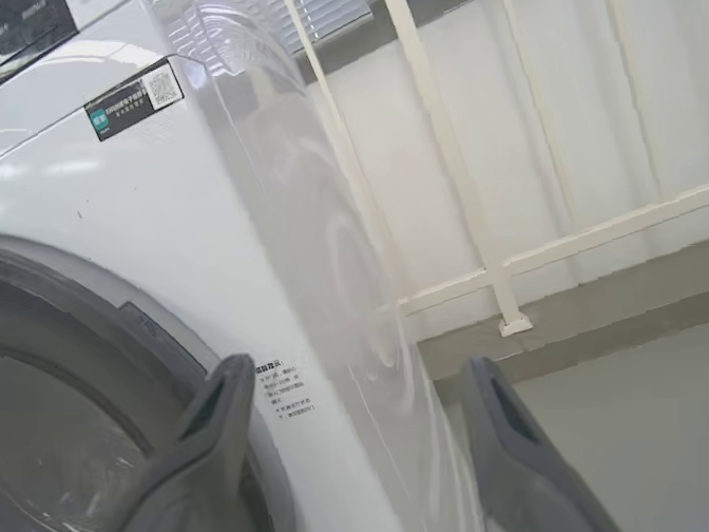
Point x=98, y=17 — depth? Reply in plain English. The distance between the camera and point x=98, y=17 comes out to 0.316 m.
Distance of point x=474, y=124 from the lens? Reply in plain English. Point x=474, y=124 sits 1.102 m from the camera.
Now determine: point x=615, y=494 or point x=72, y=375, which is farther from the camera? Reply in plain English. Comparing how far point x=615, y=494 and point x=72, y=375 are from the camera, the farther is point x=615, y=494.
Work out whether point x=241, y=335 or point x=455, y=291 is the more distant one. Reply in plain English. Looking at point x=241, y=335 and point x=455, y=291, the one further back is point x=455, y=291.
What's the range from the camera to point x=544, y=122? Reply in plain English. The distance from the camera to point x=544, y=122 is 1.076 m.
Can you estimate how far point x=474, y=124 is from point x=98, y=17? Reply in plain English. Straight-line distance, point x=98, y=17 to point x=474, y=124: 0.893 m.
